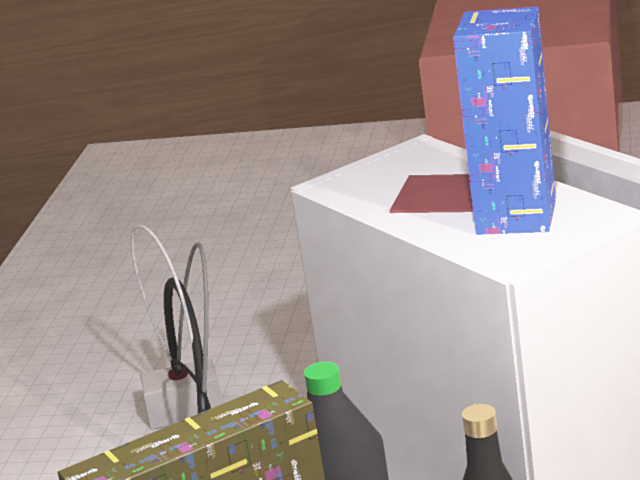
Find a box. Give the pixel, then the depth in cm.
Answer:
[506,120], 154.6 cm

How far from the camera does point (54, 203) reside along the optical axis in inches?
107.80

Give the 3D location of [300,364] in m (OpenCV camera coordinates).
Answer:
(-0.025, 0.157, 2.127)

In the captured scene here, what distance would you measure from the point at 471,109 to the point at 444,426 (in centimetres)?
33.0

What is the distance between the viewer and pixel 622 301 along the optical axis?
158.4cm

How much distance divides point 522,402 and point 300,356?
63.1 centimetres

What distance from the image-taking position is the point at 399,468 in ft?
5.851

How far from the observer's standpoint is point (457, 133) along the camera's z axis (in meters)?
2.570

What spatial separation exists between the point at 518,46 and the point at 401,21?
2416mm

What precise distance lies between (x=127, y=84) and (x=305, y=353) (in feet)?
6.187

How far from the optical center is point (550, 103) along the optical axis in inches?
99.47

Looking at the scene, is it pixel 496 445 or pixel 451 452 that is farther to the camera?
pixel 451 452

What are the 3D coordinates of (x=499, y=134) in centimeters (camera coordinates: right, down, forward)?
(16.5, -9.7, 155.3)

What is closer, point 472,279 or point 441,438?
point 472,279

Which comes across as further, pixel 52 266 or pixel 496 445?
pixel 52 266

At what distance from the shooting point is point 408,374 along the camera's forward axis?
169.9cm

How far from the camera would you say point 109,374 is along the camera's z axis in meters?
2.175

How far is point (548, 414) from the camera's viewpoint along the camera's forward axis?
1.567 m
